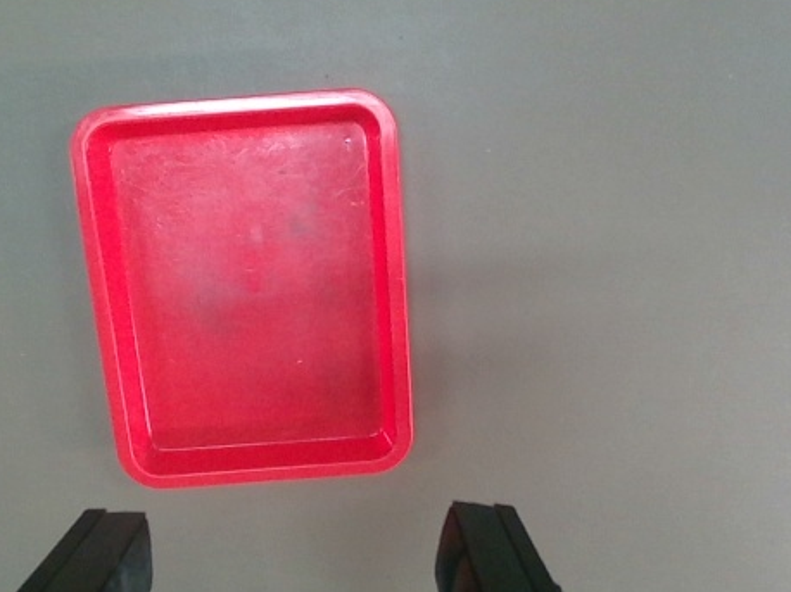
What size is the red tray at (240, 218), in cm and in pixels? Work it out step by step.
Actual size ≈ 32.9 cm
Edges: (230, 98), (259, 479)
Size in the image = √((259 - 230)² + (479 - 98)²) = 382 px
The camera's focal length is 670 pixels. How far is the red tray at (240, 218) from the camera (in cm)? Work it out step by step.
Distance from the camera = focal length · actual size / size in the image = 670 · 32.9 / 382 = 57.7 cm
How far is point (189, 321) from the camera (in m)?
0.596
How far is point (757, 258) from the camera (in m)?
0.592
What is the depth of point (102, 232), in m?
0.559
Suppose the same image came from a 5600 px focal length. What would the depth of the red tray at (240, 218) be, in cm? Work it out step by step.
Distance from the camera = focal length · actual size / size in the image = 5600 · 32.9 / 382 = 482.3 cm
